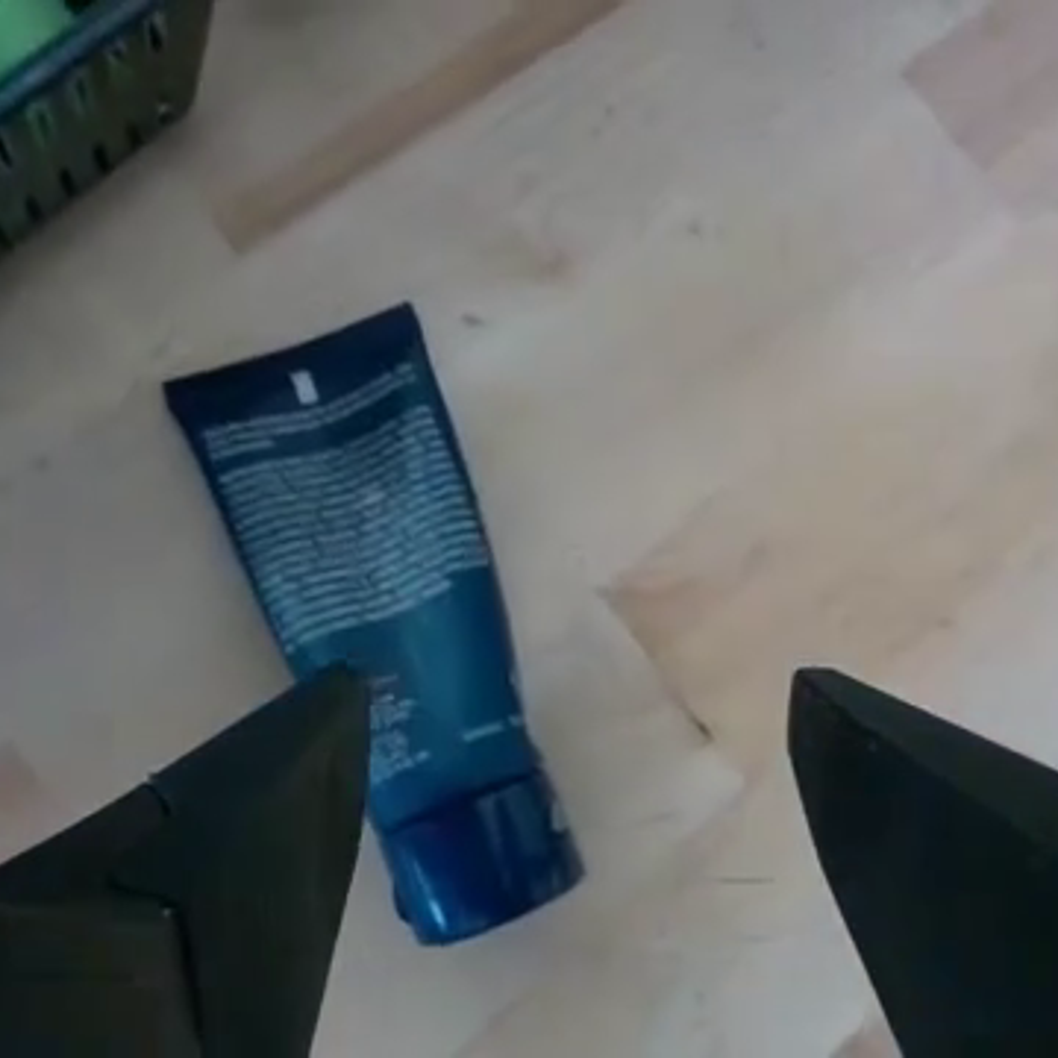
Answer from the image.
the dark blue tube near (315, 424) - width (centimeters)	3.5
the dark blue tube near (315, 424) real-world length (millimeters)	99
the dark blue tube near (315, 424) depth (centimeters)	16.1
